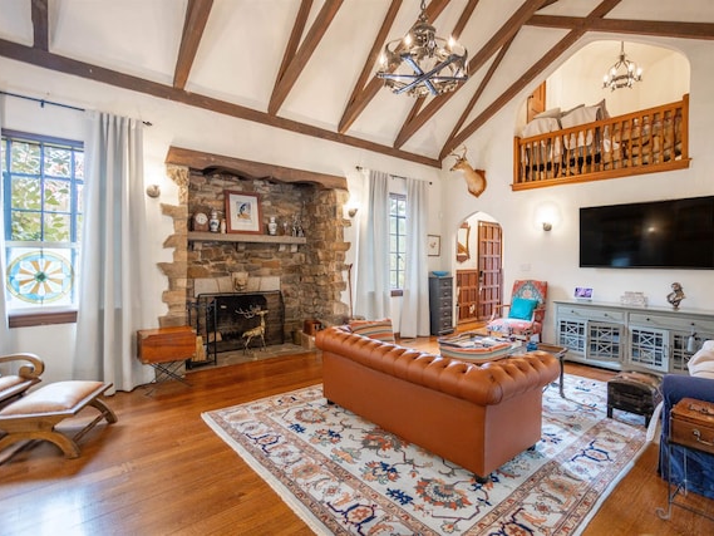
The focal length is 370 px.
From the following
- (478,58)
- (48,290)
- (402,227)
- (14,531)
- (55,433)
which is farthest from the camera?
(402,227)

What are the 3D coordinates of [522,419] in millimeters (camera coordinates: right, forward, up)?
(1155, 2554, -1056)

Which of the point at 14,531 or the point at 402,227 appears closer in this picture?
the point at 14,531

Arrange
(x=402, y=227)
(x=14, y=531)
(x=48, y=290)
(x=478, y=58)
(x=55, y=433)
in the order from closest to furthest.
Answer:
1. (x=14, y=531)
2. (x=55, y=433)
3. (x=48, y=290)
4. (x=478, y=58)
5. (x=402, y=227)

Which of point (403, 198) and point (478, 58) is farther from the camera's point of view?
point (403, 198)

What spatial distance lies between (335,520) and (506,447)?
1188mm

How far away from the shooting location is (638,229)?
4958 mm

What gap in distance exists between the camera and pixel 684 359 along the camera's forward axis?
4208 mm

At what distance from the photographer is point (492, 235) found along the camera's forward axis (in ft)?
29.6

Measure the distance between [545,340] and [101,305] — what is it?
6.11 metres

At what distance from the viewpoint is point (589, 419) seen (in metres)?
3.29

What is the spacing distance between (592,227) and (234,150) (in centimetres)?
521

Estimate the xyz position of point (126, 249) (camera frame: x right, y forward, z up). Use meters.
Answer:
(-2.44, 4.09, 0.20)

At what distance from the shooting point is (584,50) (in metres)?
7.06

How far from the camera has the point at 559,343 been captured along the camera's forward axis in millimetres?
5299

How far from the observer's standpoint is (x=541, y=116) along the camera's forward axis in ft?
20.1

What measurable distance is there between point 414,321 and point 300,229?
262 cm

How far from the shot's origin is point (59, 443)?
2763 millimetres

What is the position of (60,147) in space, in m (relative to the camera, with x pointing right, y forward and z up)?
(-3.04, 3.99, 1.24)

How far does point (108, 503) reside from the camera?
225 cm

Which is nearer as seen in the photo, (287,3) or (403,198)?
(287,3)

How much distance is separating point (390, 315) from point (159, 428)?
4.15 meters

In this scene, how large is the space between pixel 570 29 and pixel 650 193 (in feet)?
8.74
